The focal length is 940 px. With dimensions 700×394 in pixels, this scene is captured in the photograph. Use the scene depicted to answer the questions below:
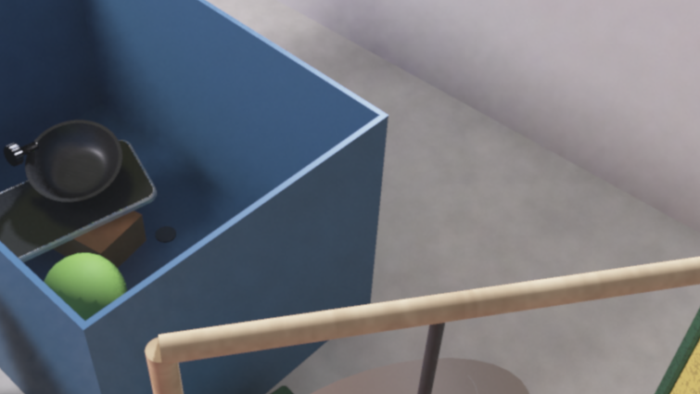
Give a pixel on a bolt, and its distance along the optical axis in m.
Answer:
[18, 153], 0.795 m

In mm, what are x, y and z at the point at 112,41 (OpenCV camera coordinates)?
(-226, -148, 893)

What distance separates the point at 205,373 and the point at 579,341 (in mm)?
331

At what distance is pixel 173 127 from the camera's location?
0.898 metres

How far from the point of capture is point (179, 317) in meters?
0.594

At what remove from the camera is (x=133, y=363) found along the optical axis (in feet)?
1.912

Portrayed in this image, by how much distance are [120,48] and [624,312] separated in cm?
52.3

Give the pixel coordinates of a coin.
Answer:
(165, 234)

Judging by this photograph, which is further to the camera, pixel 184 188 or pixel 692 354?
pixel 184 188

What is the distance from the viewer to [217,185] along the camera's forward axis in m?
0.898

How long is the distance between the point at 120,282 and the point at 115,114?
27.0 cm

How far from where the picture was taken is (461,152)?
3.152 feet

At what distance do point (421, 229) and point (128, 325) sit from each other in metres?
0.387

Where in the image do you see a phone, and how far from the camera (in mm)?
(61, 221), 812 mm

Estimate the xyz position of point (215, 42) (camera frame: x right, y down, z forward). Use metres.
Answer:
(-0.110, -0.126, 0.764)

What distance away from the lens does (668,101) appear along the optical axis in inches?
33.02

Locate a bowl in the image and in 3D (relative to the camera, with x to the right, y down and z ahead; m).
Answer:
(74,160), at (-0.246, -0.032, 0.839)

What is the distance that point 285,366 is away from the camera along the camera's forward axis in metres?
0.755

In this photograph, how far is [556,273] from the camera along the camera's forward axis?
2.804 ft
